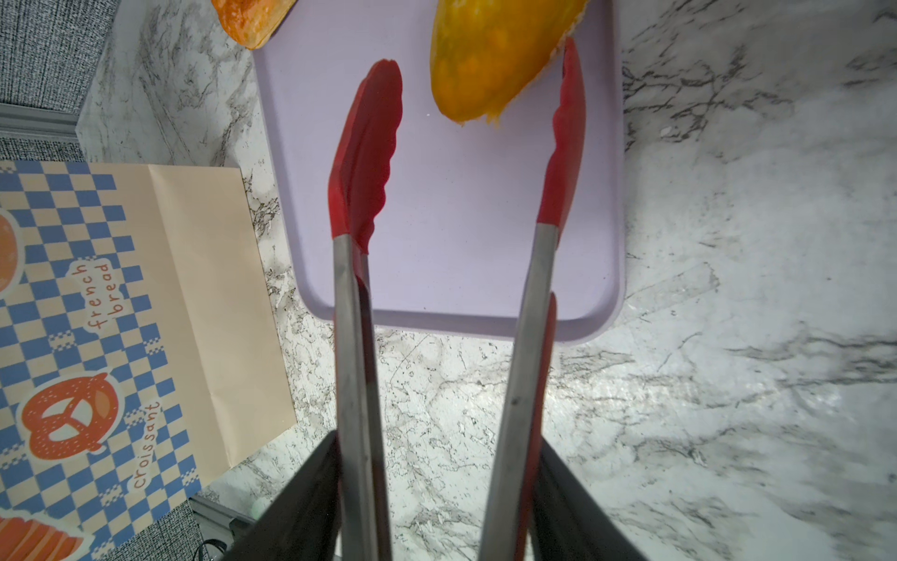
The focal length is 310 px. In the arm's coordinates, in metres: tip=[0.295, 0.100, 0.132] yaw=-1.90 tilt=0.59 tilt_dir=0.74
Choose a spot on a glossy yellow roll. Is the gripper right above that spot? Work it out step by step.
Glossy yellow roll: pixel (496, 39)
Where the gripper would land: (439, 451)
Gap right in the image ≈ -0.010 m (measured in the arm's xy plane; from this camera angle, the point appears right of the landing spot)
Gap up in the image ≈ 0.130 m
Image right, in the arm's axes = (cos(yaw), sin(yaw)) = (cos(-1.90), sin(-1.90)) = (-0.323, -0.946)
Image up, in the arm's axes = (-sin(yaw), cos(yaw)) = (0.946, -0.323)
Move = gap right × image right + gap up × image up = -0.010 × (-0.323, -0.946) + 0.130 × (0.946, -0.323) = (0.126, -0.033) m
New position = tip + move = (0.295, 0.100) + (0.126, -0.033) = (0.421, 0.067) m
Length of the move = √(0.126² + (-0.033)²) = 0.130 m
Lined up (within 0.02 m)? 0.130 ≥ 0.02, so no
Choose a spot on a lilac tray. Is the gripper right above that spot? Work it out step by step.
Lilac tray: pixel (456, 220)
Where the gripper would land: (439, 451)
Gap right in the image ≈ -0.056 m (measured in the arm's xy plane; from this camera angle, the point appears right of the landing spot)
Gap up in the image ≈ 0.059 m
Image right, in the arm's axes = (cos(yaw), sin(yaw)) = (cos(-1.90), sin(-1.90)) = (-0.323, -0.946)
Image up, in the arm's axes = (-sin(yaw), cos(yaw)) = (0.946, -0.323)
Move = gap right × image right + gap up × image up = -0.056 × (-0.323, -0.946) + 0.059 × (0.946, -0.323) = (0.074, 0.034) m
New position = tip + move = (0.295, 0.100) + (0.074, 0.034) = (0.369, 0.134) m
Length of the move = √(0.074² + 0.034²) = 0.081 m
Lined up (within 0.02 m)? 0.081 ≥ 0.02, so no
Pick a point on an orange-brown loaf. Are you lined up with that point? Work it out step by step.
Orange-brown loaf: pixel (244, 20)
Where the gripper would land: (439, 451)
Gap right in the image ≈ -0.217 m
Gap up in the image ≈ 0.193 m
Image right, in the arm's axes = (cos(yaw), sin(yaw)) = (cos(-1.90), sin(-1.90)) = (-0.323, -0.946)
Image up, in the arm's axes = (-sin(yaw), cos(yaw)) = (0.946, -0.323)
Move = gap right × image right + gap up × image up = -0.217 × (-0.323, -0.946) + 0.193 × (0.946, -0.323) = (0.253, 0.143) m
New position = tip + move = (0.295, 0.100) + (0.253, 0.143) = (0.548, 0.243) m
Length of the move = √(0.253² + 0.143²) = 0.291 m
Lined up (within 0.02 m)? 0.291 ≥ 0.02, so no
